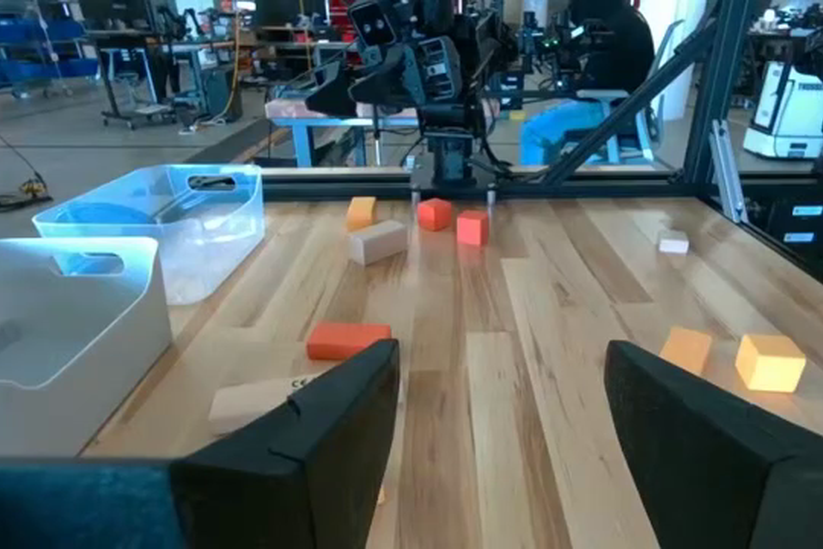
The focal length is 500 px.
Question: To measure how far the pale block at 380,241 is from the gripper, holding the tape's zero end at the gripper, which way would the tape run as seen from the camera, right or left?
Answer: Left.

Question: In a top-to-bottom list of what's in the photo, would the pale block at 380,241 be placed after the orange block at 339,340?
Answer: No.

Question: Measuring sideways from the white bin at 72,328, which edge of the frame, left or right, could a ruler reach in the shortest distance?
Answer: Left.

